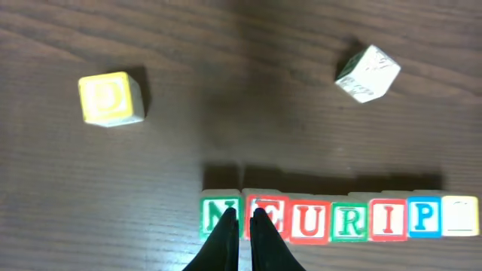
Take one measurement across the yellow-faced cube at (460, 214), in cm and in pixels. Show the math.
Actual size ≈ 3.0 cm
Opposite edges: (460, 196), (460, 235)
Apparent size = 235 - 196 = 39 px
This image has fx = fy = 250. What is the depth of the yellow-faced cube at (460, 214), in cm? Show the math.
Depth = focal length · actual size / apparent size = 250 · 3.0 / 39 = 19.2 cm
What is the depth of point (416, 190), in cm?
21.4
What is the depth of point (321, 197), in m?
0.189
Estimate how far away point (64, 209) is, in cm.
18.0
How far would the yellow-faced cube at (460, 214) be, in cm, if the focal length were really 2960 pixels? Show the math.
Depth = focal length · actual size / apparent size = 2960 · 3.0 / 39 = 227.7 cm
